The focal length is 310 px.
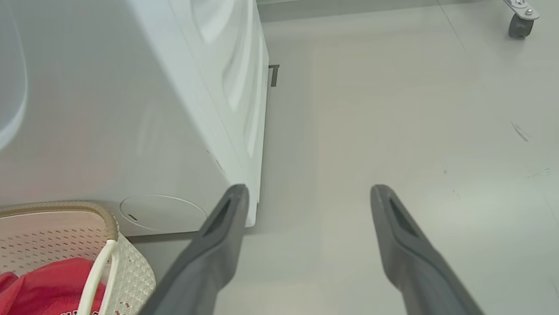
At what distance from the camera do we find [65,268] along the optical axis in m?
0.387

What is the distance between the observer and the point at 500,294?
35.8 centimetres

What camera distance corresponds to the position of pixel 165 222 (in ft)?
1.445

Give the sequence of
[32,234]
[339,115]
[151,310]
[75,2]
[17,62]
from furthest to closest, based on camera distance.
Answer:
[339,115] → [32,234] → [17,62] → [75,2] → [151,310]

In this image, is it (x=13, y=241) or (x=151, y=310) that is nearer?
(x=151, y=310)

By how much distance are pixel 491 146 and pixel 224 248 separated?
57.9 centimetres

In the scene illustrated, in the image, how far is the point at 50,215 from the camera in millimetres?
396

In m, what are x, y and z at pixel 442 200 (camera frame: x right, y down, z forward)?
(0.251, 0.066, 0.464)

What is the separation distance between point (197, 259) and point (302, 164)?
49.0cm

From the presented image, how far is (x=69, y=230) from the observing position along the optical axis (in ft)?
1.356

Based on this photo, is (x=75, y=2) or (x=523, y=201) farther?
(x=523, y=201)

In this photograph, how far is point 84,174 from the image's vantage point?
1.165ft

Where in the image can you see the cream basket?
(18,208)

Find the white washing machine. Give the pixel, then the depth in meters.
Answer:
(145, 96), 0.280 meters

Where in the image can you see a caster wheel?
(520, 25)

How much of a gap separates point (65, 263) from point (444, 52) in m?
0.817

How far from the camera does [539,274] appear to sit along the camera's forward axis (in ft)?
1.194

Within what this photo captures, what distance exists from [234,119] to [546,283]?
454 mm

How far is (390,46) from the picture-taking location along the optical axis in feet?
2.515

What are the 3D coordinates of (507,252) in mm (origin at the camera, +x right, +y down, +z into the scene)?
(309, 127, 392)
